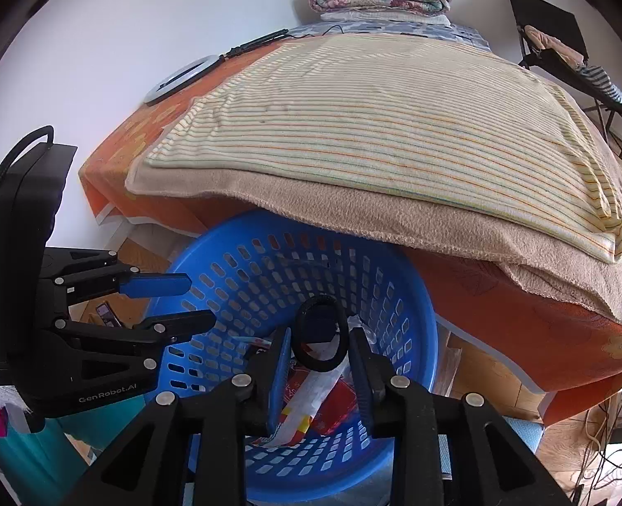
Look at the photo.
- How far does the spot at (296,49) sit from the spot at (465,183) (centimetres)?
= 45.9
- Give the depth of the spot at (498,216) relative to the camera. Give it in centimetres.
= 12.1
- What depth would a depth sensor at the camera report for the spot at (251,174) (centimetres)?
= 17.9
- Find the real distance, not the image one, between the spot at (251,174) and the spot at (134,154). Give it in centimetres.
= 29.9
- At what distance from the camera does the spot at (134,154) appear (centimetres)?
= 31.7
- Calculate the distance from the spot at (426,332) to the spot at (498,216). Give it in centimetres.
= 8.8
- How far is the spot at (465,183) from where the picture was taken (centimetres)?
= 13.8
